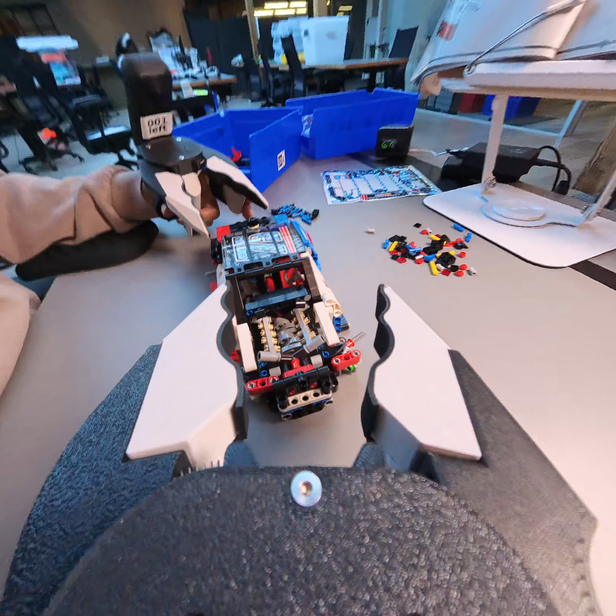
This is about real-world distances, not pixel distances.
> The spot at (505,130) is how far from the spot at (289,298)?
456.0 cm.
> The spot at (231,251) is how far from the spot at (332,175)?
41.3 cm.
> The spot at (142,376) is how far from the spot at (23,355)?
29.2 cm.
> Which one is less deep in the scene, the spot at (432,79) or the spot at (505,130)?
The spot at (432,79).
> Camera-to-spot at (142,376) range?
7.8 cm.
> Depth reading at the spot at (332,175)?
55.2 cm.
